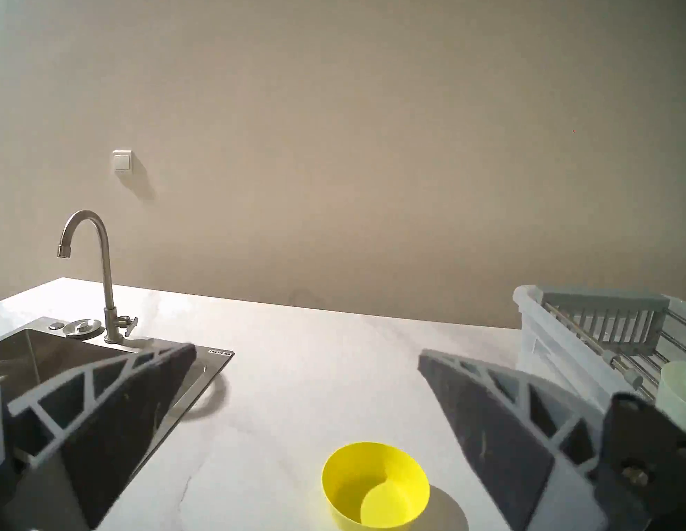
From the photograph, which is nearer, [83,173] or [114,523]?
[114,523]

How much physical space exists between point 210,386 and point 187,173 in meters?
0.810

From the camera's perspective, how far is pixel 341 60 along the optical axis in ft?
3.208

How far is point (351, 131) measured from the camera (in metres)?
1.034

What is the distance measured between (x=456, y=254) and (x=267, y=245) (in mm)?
630

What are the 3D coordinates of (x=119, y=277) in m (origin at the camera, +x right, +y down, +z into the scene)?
(-0.881, 0.050, 1.220)

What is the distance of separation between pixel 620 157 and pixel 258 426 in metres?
1.274

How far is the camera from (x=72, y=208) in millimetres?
1152

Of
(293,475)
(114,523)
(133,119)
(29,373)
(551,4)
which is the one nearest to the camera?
(114,523)

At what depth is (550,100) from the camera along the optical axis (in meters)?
0.969

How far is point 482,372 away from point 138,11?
1.433 meters

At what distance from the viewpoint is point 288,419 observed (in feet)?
1.659

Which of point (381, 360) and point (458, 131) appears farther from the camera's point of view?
point (458, 131)

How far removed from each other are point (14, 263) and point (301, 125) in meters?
1.451

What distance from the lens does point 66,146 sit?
42.61 inches

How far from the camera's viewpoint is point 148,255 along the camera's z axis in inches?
46.68

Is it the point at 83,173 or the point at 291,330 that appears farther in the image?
the point at 83,173

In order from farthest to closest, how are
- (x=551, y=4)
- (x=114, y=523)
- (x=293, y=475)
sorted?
(x=551, y=4) > (x=293, y=475) > (x=114, y=523)

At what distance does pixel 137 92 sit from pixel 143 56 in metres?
0.126

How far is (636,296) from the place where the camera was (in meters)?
0.448

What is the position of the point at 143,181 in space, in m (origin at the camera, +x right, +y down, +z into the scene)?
(-0.708, -0.301, 1.109)

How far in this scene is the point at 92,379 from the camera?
2.72 inches

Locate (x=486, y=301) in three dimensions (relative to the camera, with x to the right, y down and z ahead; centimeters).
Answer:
(48.4, 12.1, 115.6)
